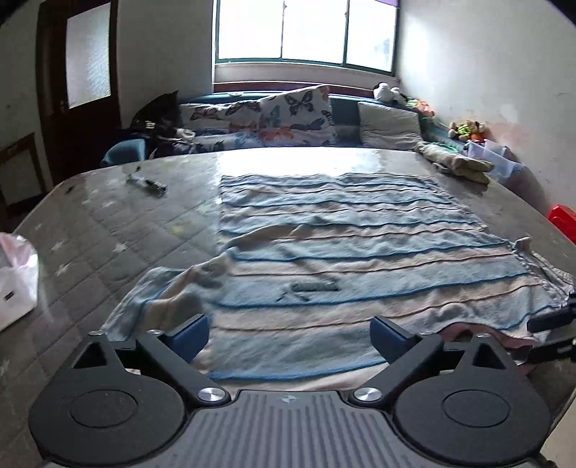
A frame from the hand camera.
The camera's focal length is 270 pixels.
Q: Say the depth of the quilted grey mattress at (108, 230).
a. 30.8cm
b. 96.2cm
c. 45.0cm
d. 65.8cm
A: a
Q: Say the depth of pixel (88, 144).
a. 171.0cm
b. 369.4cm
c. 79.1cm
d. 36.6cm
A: a
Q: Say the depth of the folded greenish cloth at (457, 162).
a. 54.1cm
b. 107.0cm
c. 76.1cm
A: a
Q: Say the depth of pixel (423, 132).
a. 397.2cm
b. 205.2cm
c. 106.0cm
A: b
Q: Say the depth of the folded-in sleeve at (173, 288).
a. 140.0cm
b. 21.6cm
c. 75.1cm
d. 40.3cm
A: b
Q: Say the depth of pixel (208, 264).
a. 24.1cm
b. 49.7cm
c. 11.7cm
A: a
